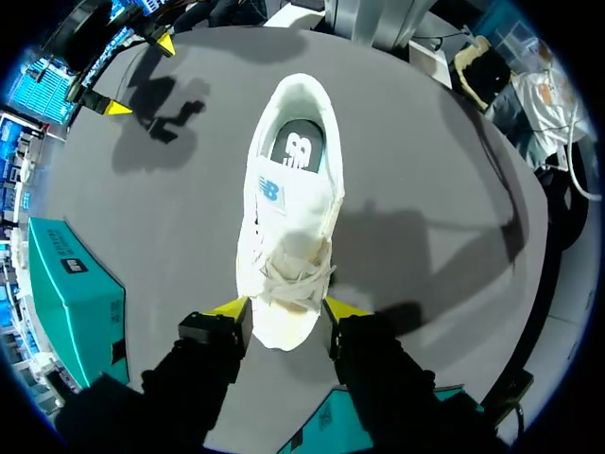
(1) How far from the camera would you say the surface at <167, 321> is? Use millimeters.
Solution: 248 millimeters.
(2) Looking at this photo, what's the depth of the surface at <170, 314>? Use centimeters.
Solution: 24.9 centimeters.
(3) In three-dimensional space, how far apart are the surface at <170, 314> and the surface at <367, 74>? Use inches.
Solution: 20.3 inches.
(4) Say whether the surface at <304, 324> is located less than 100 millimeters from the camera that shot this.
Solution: No.
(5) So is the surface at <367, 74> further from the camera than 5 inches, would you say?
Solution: Yes.
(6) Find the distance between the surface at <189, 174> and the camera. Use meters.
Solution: 0.257 meters.
